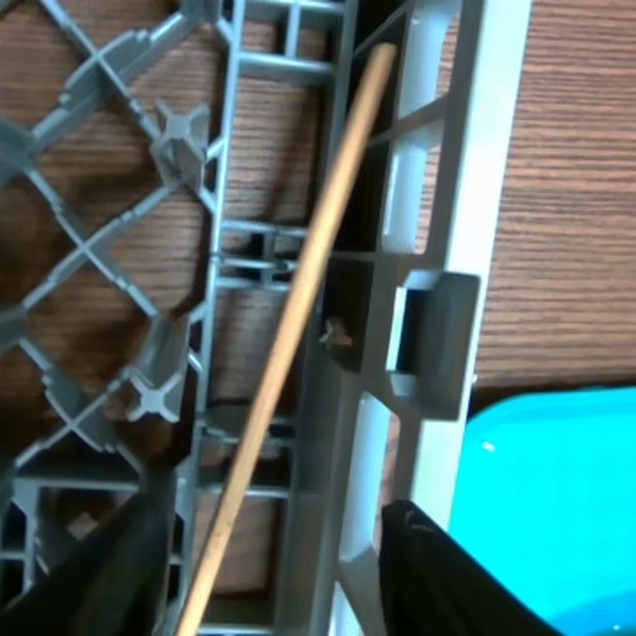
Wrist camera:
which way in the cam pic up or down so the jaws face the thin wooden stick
Up
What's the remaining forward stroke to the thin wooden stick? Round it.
10 centimetres
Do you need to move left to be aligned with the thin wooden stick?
No
